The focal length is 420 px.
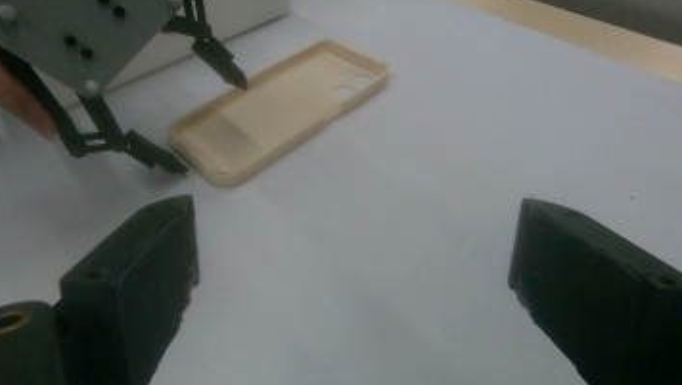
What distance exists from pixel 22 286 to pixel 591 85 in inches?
16.21

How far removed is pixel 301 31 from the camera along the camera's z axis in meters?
0.398

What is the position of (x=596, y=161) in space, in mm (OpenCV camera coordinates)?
(164, -20, 277)

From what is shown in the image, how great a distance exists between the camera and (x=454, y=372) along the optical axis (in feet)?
0.634

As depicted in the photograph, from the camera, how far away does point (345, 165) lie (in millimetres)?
281

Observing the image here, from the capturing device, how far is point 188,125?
0.311 metres

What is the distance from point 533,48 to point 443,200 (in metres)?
0.196

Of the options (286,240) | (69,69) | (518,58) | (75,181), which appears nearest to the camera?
(69,69)

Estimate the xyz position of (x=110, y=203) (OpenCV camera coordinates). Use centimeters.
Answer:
(-15.2, 0.8, 26.5)

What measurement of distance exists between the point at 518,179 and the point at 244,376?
19.8 centimetres

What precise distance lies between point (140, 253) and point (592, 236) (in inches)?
3.24

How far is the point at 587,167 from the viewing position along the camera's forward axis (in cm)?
27.4

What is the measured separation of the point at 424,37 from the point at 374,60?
0.227 ft

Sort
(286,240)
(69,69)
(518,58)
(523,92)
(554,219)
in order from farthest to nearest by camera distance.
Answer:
(518,58) → (523,92) → (286,240) → (69,69) → (554,219)

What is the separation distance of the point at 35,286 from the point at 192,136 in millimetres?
139

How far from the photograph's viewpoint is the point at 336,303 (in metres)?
0.217

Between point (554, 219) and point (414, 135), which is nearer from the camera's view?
point (554, 219)

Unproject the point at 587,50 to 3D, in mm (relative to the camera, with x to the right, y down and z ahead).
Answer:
(207, -120, 362)

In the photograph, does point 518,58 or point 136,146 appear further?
point 518,58

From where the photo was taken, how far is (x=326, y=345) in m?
0.203

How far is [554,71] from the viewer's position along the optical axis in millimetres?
343

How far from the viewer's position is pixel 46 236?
248 mm

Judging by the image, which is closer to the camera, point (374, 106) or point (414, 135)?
point (414, 135)
